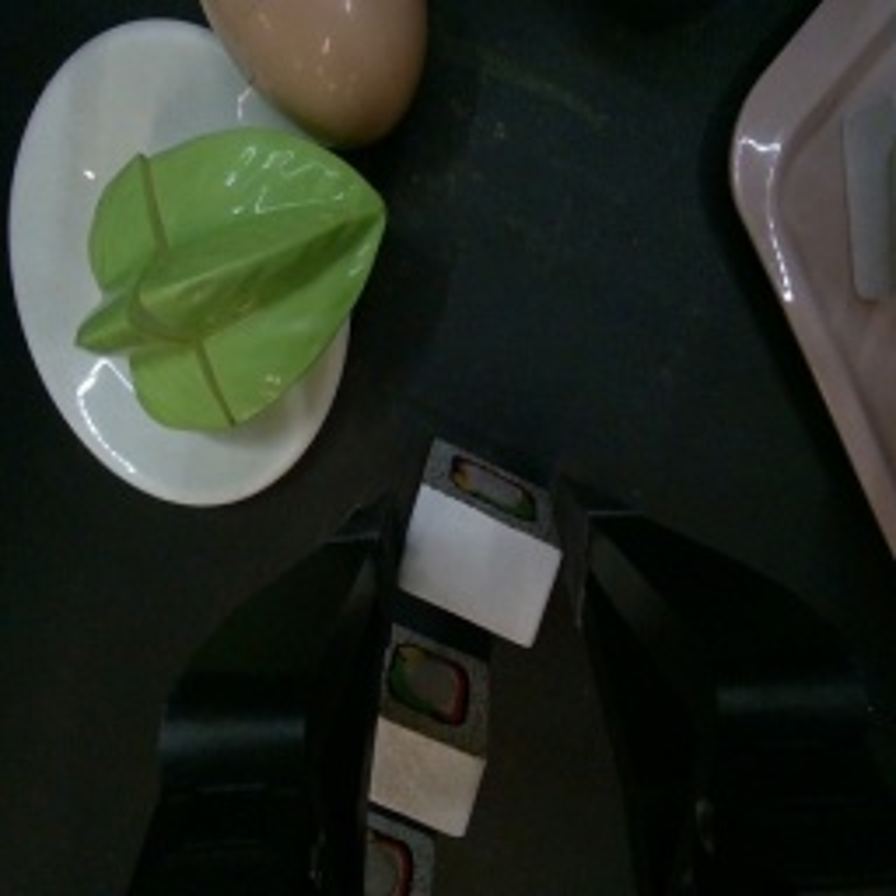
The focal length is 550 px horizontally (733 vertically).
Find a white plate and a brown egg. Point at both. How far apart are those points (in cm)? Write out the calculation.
White plate: pixel (71, 253), depth ≈ 15.5 cm
Brown egg: pixel (323, 43), depth ≈ 11.8 cm
Offset in the image plane ≈ 8.4 cm
Depth offset = 15.5 - 11.8 = 3.7 cm
Total distance = √(offset in the image plane² + depth offset²) = √(8.4² + 3.7²) = 9.2 cm
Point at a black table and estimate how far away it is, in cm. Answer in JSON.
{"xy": [666, 316], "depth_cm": 15.5}
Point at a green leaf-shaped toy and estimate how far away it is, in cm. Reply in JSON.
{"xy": [232, 274], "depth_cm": 11.4}
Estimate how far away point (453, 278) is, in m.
0.159
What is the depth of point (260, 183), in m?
0.122
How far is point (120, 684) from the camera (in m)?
0.192
